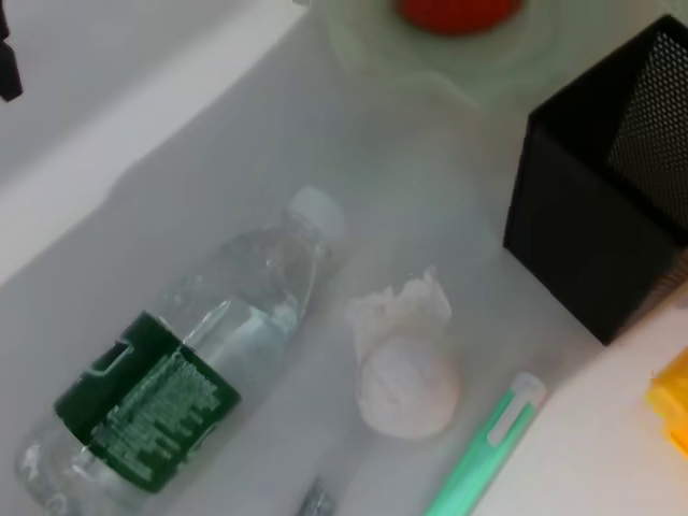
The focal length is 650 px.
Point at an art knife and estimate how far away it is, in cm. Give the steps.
Pixel: (489, 453)
Edges: (472, 441), (503, 461)
Span in pixels = √((503 - 472)² + (461 - 441)²) = 37 px
Actual span ≈ 1.6 cm
Distance = focal length · actual span / span in pixels = 650 · 1.6 / 37 = 28.1 cm
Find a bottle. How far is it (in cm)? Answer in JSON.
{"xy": [162, 399], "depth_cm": 28.2}
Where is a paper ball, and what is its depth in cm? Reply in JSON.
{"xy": [407, 381], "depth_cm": 31.3}
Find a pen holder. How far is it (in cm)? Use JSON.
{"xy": [602, 215], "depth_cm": 23.9}
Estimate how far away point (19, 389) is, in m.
0.332
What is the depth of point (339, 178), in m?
0.365
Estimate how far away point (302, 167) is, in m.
0.371
